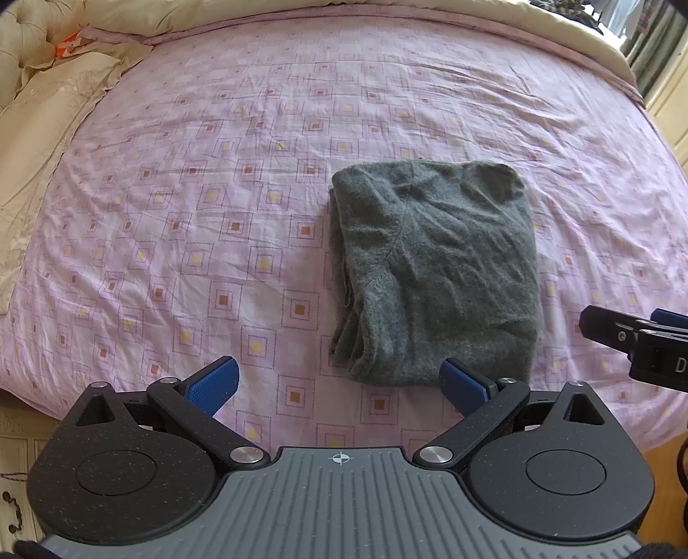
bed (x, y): (258, 128)
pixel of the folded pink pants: Not visible.
